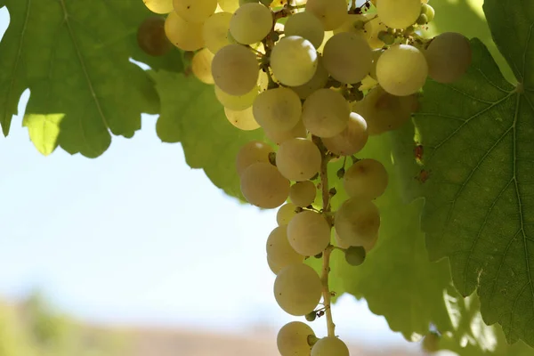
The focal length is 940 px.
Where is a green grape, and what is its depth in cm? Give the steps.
Location: (401, 69)
Edge pixels: (383, 87), (421, 52)
Size in pixels = √((421 - 383)² + (87 - 52)²) = 52 px
Actual size ≈ 1.5 cm
Distance = focal length · actual size / size in pixels = 940 · 1.5 / 52 = 27.1 cm
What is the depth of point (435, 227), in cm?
32.5
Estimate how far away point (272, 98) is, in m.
0.276
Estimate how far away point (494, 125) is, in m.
0.317
